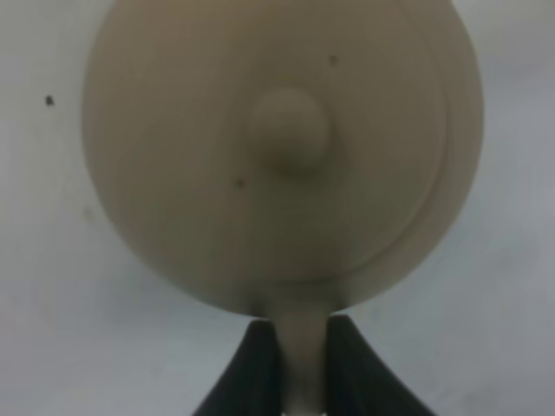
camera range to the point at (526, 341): 232 mm.
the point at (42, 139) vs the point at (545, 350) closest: The point at (42, 139).
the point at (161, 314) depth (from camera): 195 mm.
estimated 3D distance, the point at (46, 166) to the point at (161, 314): 66 mm.
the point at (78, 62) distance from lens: 177 mm.
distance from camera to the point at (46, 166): 180 mm.
